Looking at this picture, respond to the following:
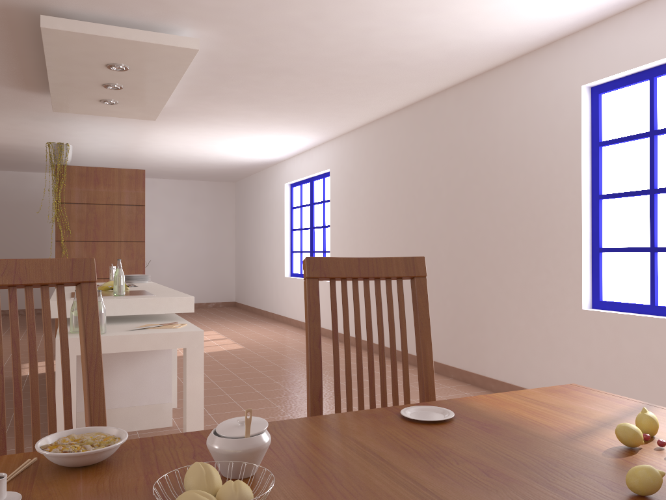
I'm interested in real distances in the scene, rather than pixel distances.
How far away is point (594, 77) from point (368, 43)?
147 centimetres

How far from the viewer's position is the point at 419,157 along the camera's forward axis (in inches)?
214

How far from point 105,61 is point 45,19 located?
1.95ft

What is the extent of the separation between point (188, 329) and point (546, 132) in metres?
2.71

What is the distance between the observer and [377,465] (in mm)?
902

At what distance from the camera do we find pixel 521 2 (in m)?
3.29

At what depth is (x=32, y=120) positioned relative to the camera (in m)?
6.17

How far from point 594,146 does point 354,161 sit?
3316 millimetres

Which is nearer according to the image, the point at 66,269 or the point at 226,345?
the point at 66,269

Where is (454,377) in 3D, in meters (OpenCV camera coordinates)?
(1.03, 1.09, 4.91)

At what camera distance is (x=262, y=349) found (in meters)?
6.44

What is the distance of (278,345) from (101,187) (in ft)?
8.61

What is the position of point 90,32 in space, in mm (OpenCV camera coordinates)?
(-1425, -1276, 3393)

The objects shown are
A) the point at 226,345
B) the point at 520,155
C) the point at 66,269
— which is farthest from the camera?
the point at 226,345

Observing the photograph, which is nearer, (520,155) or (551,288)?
(551,288)

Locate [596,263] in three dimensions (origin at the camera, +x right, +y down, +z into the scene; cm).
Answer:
(169, 9, 370)

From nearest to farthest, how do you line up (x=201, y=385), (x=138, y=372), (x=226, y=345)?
(x=201, y=385) → (x=138, y=372) → (x=226, y=345)

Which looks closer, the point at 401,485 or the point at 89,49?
the point at 401,485

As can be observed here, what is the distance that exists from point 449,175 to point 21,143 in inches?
224

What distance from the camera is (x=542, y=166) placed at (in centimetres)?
400

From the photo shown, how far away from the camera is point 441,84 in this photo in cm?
490

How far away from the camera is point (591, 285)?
3.72 m

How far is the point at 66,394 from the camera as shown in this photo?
3.97 feet
